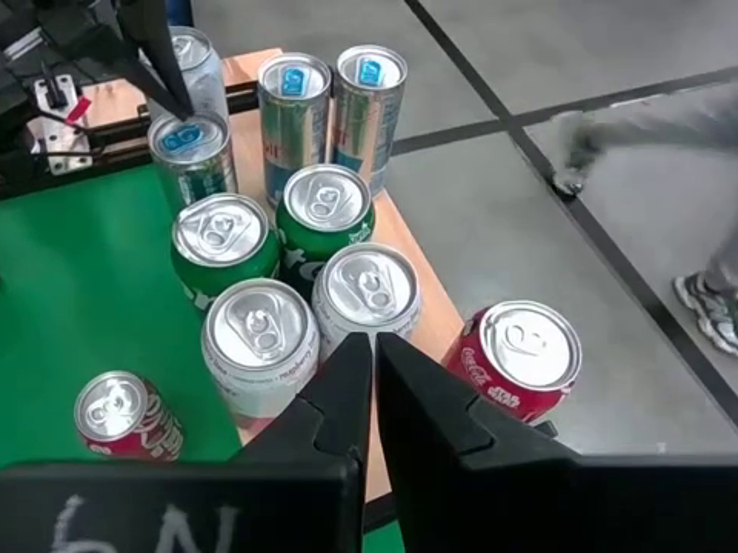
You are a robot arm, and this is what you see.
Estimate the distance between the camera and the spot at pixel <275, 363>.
Somewhere near 0.26 m.

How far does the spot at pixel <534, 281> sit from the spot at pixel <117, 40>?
About 1.52 m, straight-line.

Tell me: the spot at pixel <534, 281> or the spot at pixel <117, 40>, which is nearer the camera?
The spot at pixel <117, 40> is the nearer one.

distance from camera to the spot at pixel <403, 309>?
Its depth is about 0.28 m.

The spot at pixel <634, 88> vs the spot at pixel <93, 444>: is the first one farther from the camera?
Yes

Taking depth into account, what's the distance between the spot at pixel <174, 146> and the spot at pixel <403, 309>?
approx 0.18 m

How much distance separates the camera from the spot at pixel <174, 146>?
The spot at pixel <174, 146> sits about 0.31 m away.

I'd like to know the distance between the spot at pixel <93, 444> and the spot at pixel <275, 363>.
Close to 0.21 m.

